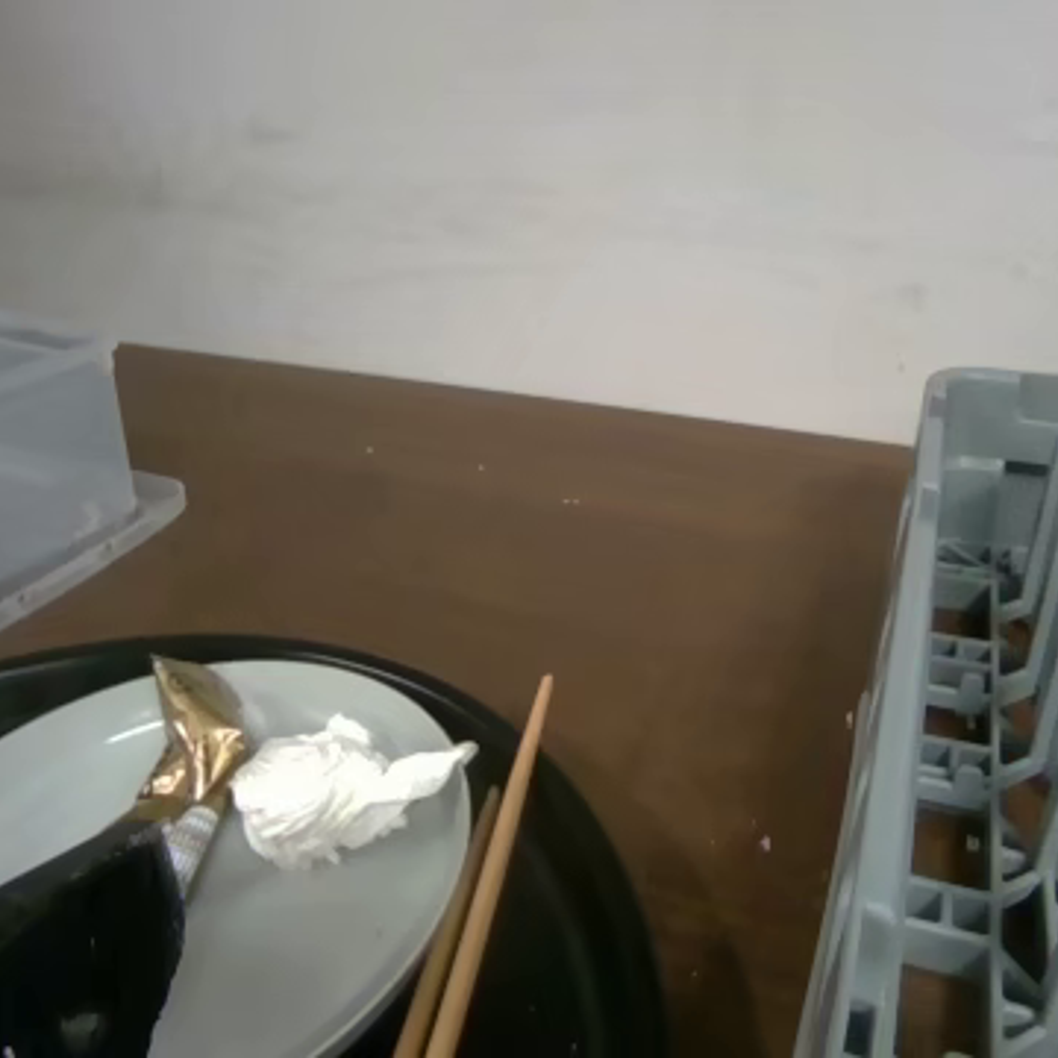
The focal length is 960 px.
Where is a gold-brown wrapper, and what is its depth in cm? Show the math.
Location: (204, 753)
Endpoints: (187, 809), (206, 669)
Size in the image = sqrt((206 - 187)**2 + (809 - 669)**2) = 141 px
True size ~ 5.1 cm
Distance from the camera = focal length * true size / size in the image = 960 * 5.1 / 141 = 34.7 cm
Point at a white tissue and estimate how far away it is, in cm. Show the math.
Location: (321, 794)
Endpoints: (244, 823), (432, 753)
Size in the image = sqrt((432 - 244)**2 + (823 - 753)**2) = 201 px
True size ~ 6.1 cm
Distance from the camera = focal length * true size / size in the image = 960 * 6.1 / 201 = 29.1 cm
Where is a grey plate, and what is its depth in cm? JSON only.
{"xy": [310, 938], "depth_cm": 28.9}
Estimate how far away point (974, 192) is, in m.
0.540
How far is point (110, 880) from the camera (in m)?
0.083
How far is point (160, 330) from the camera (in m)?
0.792
